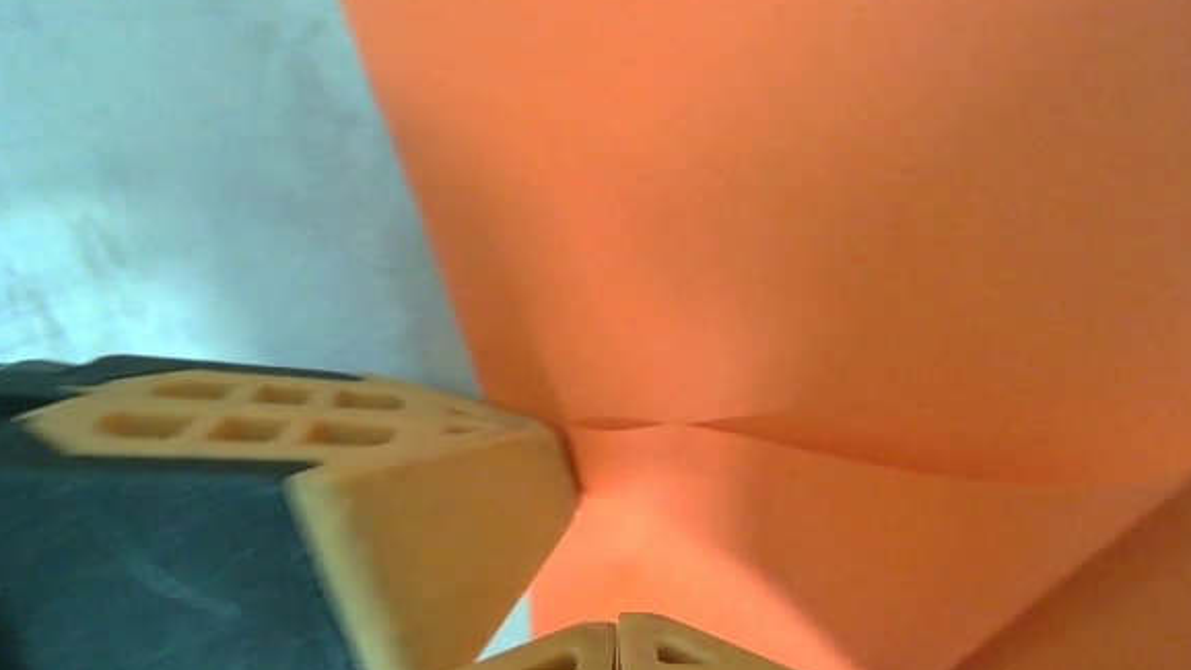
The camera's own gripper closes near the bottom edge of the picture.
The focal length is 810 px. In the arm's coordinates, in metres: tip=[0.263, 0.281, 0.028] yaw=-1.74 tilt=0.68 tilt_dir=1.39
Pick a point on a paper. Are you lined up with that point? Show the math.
Paper: at (847, 182)
Spot straight below the gripper: (713, 569)
Gap right in the image ≈ 0.013 m
Gap up in the image ≈ 0.054 m
Image right, in the arm's axes = (cos(yaw), sin(yaw)) = (cos(-1.74), sin(-1.74)) = (-0.168, -0.986)
Image up, in the arm's axes = (-sin(yaw), cos(yaw)) = (0.986, -0.168)
Move = gap right × image right + gap up × image up = 0.013 × (-0.168, -0.986) + 0.054 × (0.986, -0.168) = (0.051, -0.022) m
New position = tip + move = (0.263, 0.281) + (0.051, -0.022) = (0.314, 0.259) m
Distance to move = √(0.051² + (-0.022)²) = 0.056 m
Lined up (within 0.02 m)? 0.056 ≥ 0.02, so no
